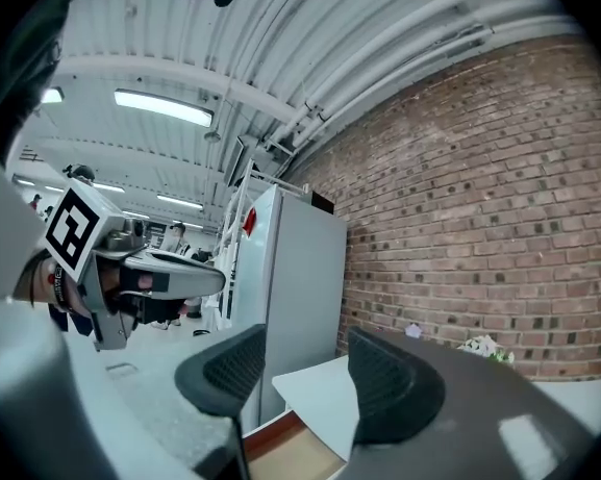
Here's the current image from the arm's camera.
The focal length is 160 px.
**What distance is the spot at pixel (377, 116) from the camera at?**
around 41.8 in

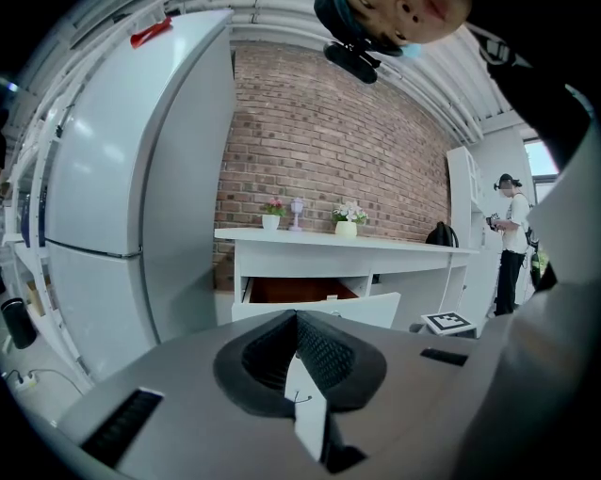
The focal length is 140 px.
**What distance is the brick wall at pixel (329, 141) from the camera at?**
around 33.6 in

